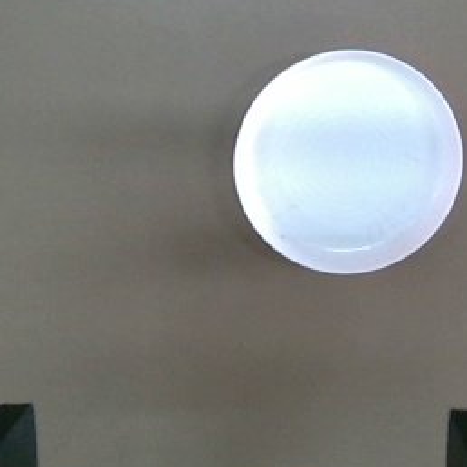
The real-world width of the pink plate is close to 187 millimeters.
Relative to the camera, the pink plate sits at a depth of 582 millimeters.
